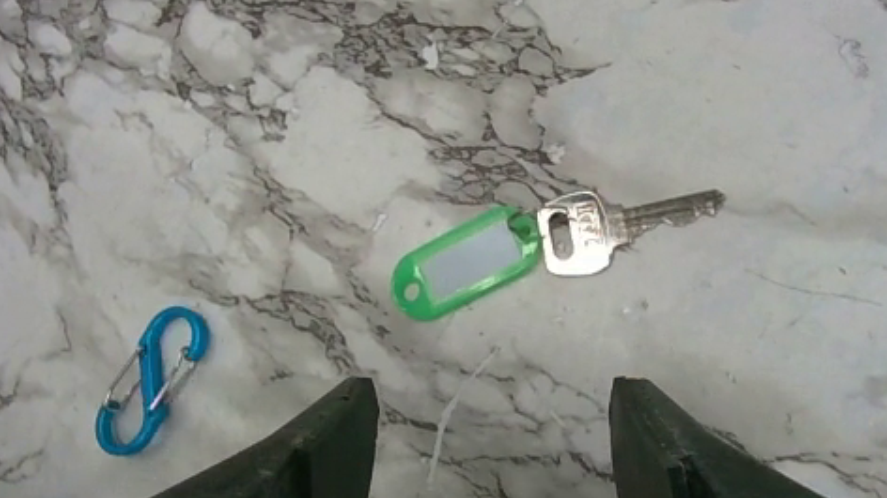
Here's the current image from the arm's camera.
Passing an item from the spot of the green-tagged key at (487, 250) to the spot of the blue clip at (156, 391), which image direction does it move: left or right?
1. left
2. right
1
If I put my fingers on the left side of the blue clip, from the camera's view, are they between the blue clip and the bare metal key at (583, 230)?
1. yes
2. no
2
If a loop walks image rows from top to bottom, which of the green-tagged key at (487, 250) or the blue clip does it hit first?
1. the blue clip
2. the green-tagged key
2
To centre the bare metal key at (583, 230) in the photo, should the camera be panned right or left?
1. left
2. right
2
